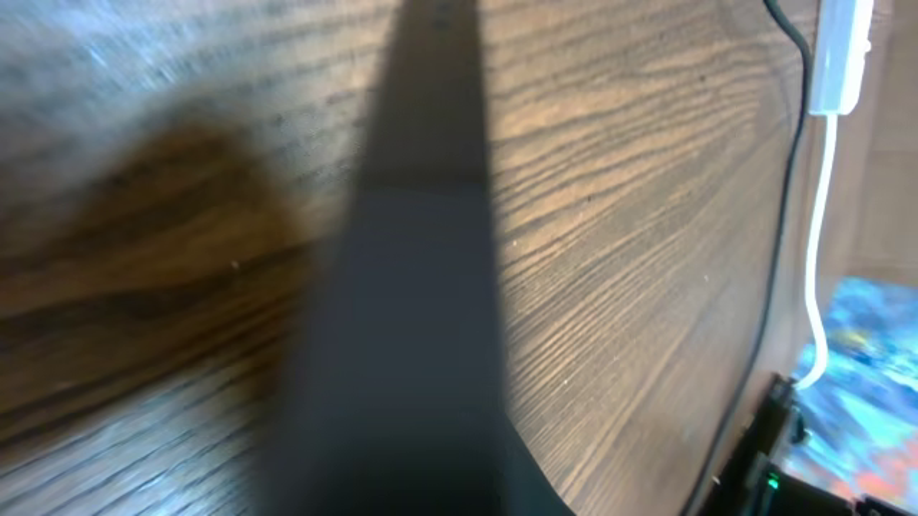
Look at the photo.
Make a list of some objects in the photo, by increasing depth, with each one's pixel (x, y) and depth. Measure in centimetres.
white power adapter: [842, 43], 36.7 cm
white cable: [816, 371], 56.7 cm

